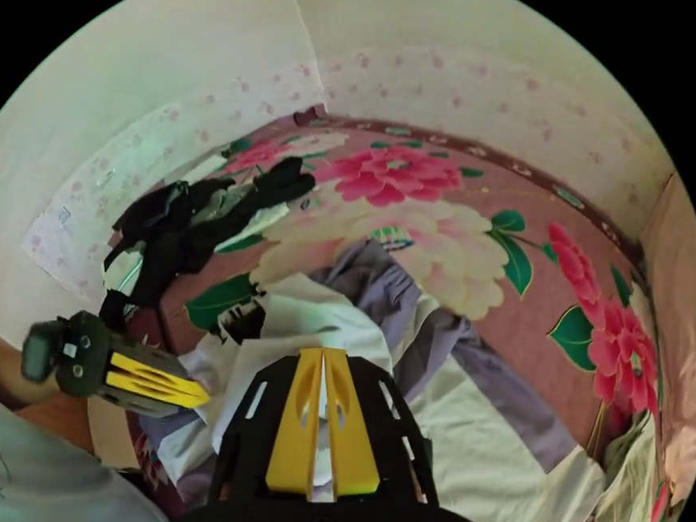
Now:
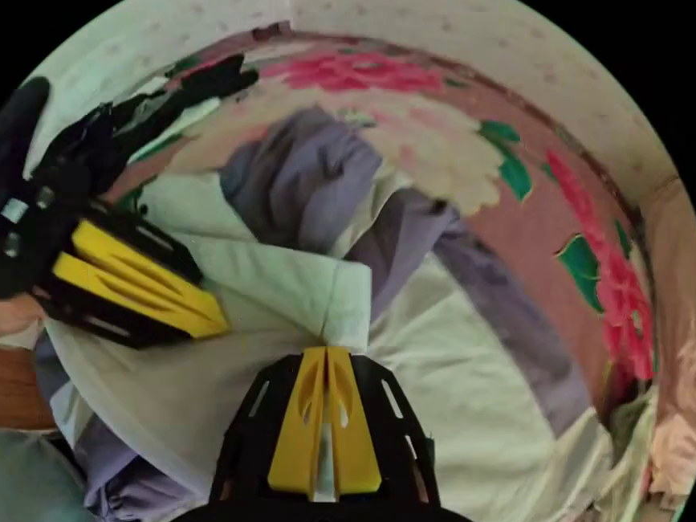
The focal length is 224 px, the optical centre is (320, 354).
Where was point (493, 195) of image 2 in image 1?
[498, 296]
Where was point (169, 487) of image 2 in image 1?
hidden
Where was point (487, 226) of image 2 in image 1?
[491, 328]
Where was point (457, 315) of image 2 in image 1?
[466, 394]
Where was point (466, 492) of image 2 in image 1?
[474, 507]
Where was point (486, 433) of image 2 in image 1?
[487, 467]
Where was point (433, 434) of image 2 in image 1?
[452, 467]
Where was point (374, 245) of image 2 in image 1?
[417, 353]
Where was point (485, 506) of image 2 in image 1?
[489, 517]
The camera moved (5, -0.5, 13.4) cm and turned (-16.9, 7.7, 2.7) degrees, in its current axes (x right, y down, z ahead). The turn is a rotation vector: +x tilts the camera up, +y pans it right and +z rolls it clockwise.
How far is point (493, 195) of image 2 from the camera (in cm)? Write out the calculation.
Same point in image 1: (498, 296)
Lens distortion: too large to triangulate
Depth by eye: about 22.4 cm
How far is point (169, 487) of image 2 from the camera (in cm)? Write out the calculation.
Same point in image 1: hidden, so can't triangulate
Depth by eye: about 16.2 cm
